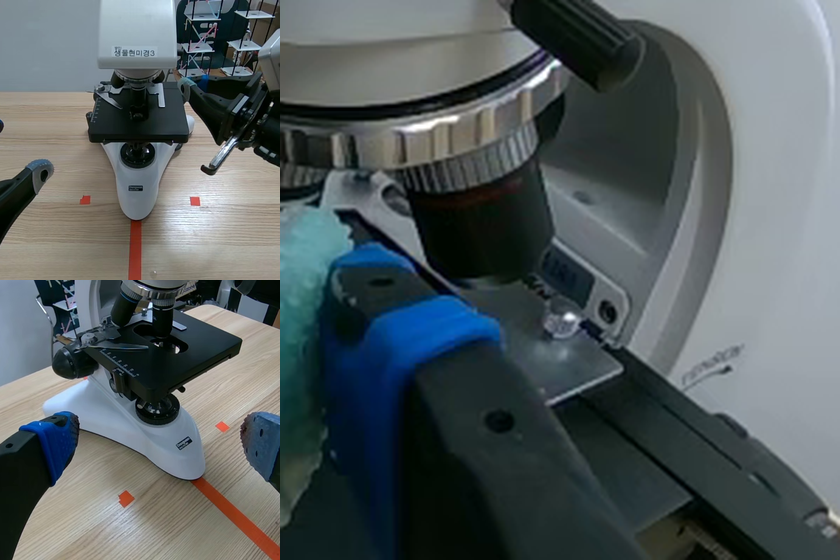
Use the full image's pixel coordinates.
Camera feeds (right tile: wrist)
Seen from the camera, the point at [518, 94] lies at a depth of 6.5 inches.
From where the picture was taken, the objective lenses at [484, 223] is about 7.3 inches away.
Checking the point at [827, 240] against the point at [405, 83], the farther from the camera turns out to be the point at [827, 240].
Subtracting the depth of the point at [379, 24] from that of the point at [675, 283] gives 4.5 inches.
